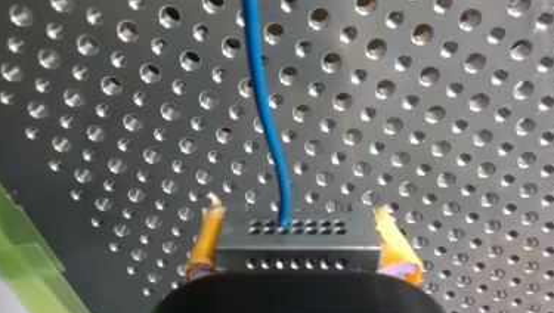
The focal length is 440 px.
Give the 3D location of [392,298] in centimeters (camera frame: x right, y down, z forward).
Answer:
(2.0, 2.5, 7.7)

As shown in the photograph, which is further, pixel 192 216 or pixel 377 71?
pixel 192 216

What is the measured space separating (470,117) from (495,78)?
0.020 meters

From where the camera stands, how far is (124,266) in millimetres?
273

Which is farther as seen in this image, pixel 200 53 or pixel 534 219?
pixel 534 219

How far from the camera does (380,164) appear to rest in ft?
0.750

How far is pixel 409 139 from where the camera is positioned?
0.725 ft

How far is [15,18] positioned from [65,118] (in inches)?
1.97

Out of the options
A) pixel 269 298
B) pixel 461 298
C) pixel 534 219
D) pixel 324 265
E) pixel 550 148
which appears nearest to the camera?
pixel 269 298

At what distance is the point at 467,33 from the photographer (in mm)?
191

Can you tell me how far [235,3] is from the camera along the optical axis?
18.8 centimetres

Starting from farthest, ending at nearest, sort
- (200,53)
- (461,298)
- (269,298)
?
(461,298), (200,53), (269,298)

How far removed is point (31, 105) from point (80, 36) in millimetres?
47

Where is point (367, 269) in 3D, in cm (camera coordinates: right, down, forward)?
(2.3, 2.8, 11.1)

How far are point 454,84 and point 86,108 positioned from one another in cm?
17.5

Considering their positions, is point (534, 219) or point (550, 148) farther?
point (534, 219)

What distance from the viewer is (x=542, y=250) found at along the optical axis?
0.257 metres

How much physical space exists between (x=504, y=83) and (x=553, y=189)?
7.3 cm

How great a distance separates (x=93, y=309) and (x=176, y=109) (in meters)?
0.162

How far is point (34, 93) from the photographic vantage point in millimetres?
213

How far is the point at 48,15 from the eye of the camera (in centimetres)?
19.3

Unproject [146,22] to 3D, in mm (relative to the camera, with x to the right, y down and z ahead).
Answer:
(-55, -57, 193)

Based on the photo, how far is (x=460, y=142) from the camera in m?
0.220
